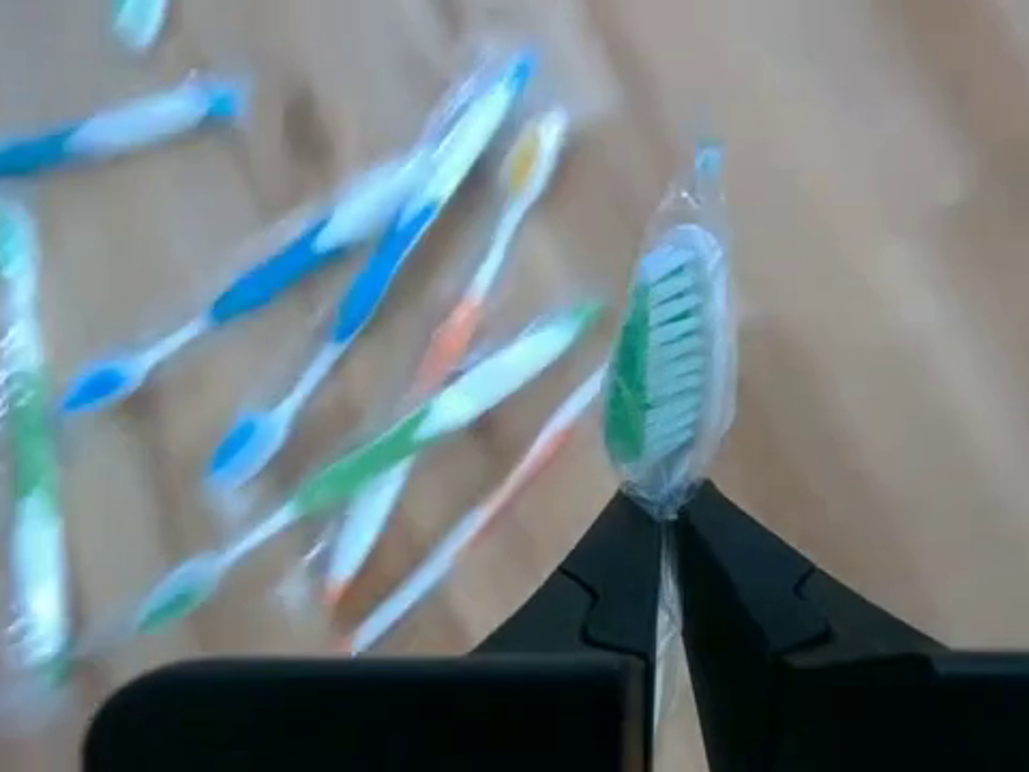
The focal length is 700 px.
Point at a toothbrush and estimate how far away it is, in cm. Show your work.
Pixel: (256, 438)
Edge pixels: (219, 487), (531, 59)
Size in the image = √((531 - 219)² + (487 - 59)²) = 530 px
Actual size ≈ 19.1 cm
Depth = focal length × actual size / size in the image = 700 × 19.1 / 530 = 25.2 cm
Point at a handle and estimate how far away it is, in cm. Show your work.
Pixel: (365, 297)
Edge pixels: (335, 342), (422, 206)
Size in the image = √((422 - 335)² + (342 - 206)²) = 161 px
Actual size ≈ 5.7 cm
Depth = focal length × actual size / size in the image = 700 × 5.7 / 161 = 24.8 cm
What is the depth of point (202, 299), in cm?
26.1
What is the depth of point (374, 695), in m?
0.034
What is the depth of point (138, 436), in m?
0.260
